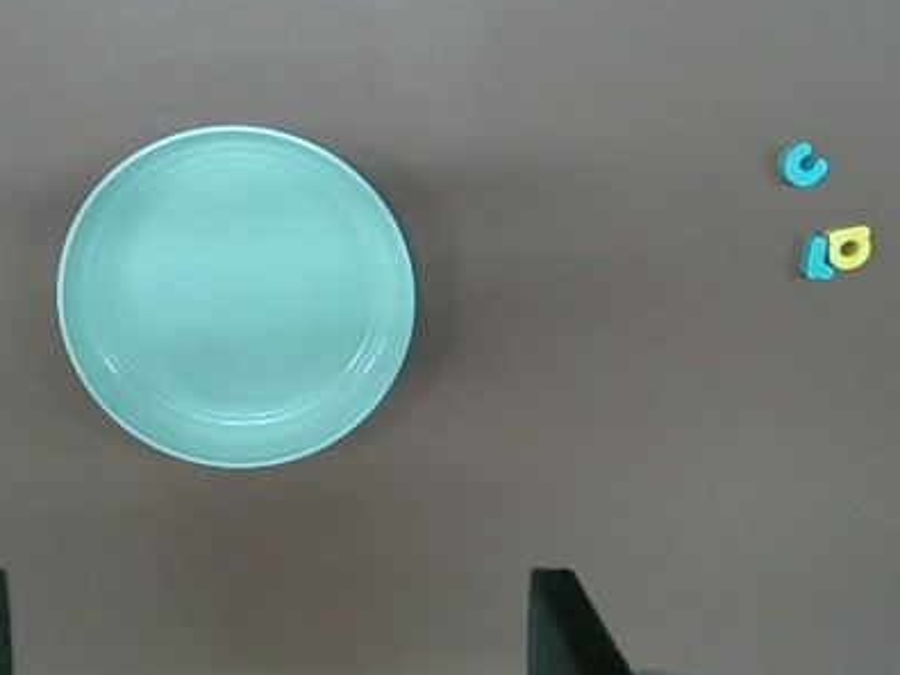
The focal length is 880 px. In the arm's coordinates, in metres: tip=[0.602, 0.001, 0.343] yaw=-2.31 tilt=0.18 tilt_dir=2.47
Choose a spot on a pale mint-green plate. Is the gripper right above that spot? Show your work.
Pale mint-green plate: pixel (237, 289)
Going straight down, the gripper lands at: (299, 203)
Error right in the image ≈ -0.038 m
Error up in the image ≈ -0.049 m
Image right, in the arm's axes = (cos(yaw), sin(yaw)) = (cos(-2.31), sin(-2.31)) = (-0.674, -0.739)
Image up, in the arm's axes = (-sin(yaw), cos(yaw)) = (0.739, -0.674)
Move = error right × image right + error up × image up = -0.038 × (-0.674, -0.739) + (-0.049) × (0.739, -0.674) = (-0.011, 0.061) m
Goal = tip + move = (0.602, 0.001) + (-0.011, 0.061) = (0.591, 0.062) m
Distance to move = √((-0.011)² + 0.061²) = 0.062 m
Lined up (within 0.02 m)? 0.062 ≥ 0.02, so no
